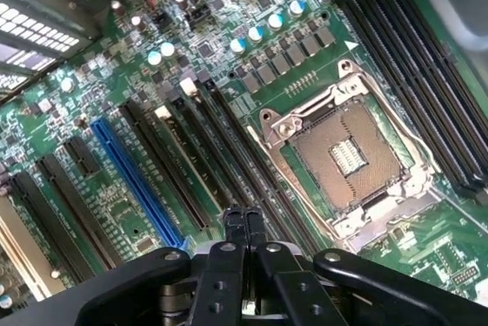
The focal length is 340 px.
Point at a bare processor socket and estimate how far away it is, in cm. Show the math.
Location: (348, 159)
Endpoints: (309, 98), (396, 219)
Span in the image = sqrt((396 - 309)^2 + (219 - 98)^2) = 149 px
Actual span: about 8.6 cm
Distance = focal length * actual span / span in the image = 340 * 8.6 / 149 = 19.6 cm
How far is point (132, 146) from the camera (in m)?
0.212
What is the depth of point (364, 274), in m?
0.094
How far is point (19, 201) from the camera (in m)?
0.214
